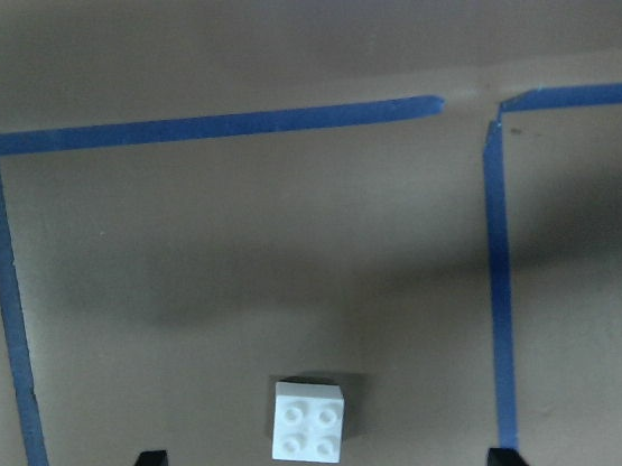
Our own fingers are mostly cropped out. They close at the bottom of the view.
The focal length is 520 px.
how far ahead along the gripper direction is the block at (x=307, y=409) 7.8 centimetres
